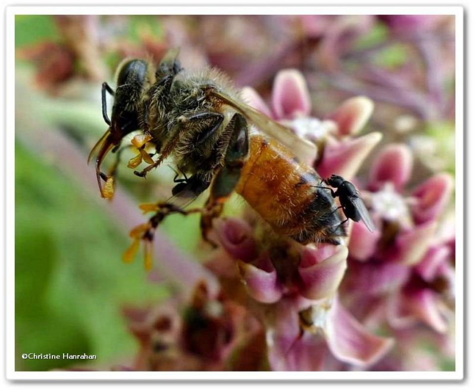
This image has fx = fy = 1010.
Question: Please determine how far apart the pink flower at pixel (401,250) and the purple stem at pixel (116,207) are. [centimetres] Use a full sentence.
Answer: The actual distance between the pink flower at pixel (401,250) and the purple stem at pixel (116,207) is close to 2 cm.

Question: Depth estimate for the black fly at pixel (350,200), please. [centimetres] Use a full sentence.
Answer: From the viewpoint of this photo, the black fly at pixel (350,200) is 4 cm away.

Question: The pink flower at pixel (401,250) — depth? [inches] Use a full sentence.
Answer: The pink flower at pixel (401,250) lies at roughly 2 in from the camera.

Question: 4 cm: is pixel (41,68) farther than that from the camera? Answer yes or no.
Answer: Yes

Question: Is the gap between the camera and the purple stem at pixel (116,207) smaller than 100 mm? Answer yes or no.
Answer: Yes

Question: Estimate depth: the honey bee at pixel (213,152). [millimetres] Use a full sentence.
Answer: Measured from the camera, the honey bee at pixel (213,152) is 44 mm away.

